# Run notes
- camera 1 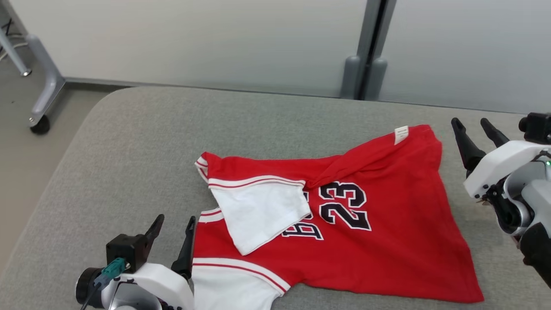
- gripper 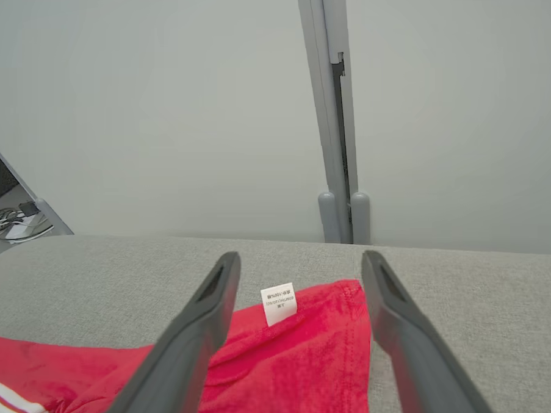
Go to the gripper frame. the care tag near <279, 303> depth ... 23.6 cm
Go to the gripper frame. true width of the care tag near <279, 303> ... 2.6 cm
